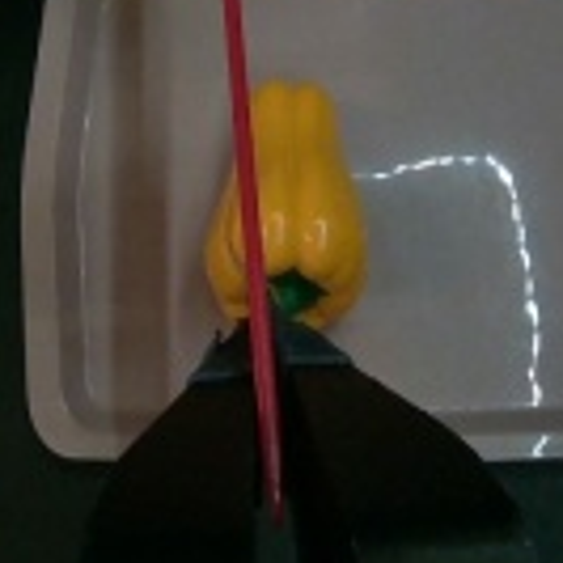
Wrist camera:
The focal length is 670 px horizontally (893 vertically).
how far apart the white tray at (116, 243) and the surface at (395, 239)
108 millimetres

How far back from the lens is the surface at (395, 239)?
256 millimetres

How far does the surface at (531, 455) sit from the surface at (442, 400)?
32 millimetres

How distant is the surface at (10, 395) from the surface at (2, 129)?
85 millimetres

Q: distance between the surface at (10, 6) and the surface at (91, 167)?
73 millimetres

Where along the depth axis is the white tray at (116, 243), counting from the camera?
256 millimetres

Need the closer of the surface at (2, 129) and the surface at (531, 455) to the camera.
the surface at (531, 455)

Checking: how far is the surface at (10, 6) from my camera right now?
282 millimetres

